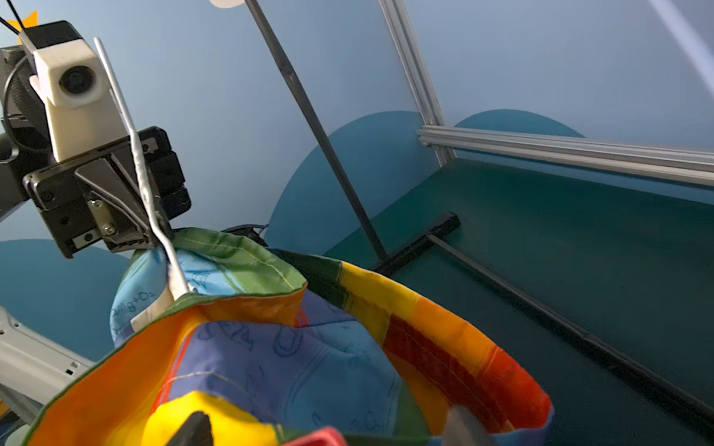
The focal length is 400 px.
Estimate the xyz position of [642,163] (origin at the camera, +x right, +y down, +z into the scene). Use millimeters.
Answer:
(396, -79, 597)

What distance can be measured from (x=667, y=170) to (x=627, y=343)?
24.5 centimetres

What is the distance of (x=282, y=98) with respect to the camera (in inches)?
32.81

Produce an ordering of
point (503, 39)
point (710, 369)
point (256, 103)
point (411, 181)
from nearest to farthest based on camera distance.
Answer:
point (710, 369)
point (503, 39)
point (256, 103)
point (411, 181)

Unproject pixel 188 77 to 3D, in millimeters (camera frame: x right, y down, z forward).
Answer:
(-337, -271, 751)

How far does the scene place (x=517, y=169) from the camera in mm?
839

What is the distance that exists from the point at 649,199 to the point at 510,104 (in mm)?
275

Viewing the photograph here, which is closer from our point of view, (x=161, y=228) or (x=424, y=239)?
(x=161, y=228)

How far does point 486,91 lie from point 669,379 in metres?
0.554

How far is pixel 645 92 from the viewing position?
572 mm

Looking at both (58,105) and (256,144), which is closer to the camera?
(58,105)

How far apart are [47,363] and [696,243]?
2.643 ft

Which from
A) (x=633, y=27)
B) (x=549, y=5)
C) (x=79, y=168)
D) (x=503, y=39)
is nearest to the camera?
(x=79, y=168)

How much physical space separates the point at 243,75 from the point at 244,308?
2.337 ft

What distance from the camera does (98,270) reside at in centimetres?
75.3

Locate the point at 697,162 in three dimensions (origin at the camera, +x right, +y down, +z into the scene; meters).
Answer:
(0.421, -0.070, 0.537)

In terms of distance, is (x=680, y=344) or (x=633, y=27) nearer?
(x=680, y=344)

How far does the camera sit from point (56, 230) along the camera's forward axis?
0.264m

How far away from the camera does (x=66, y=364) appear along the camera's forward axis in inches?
18.39

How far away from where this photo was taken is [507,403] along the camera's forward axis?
0.796ft

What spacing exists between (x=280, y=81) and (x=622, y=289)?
26.55 inches

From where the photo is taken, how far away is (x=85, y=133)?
0.863ft

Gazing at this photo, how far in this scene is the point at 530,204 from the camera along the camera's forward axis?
730mm
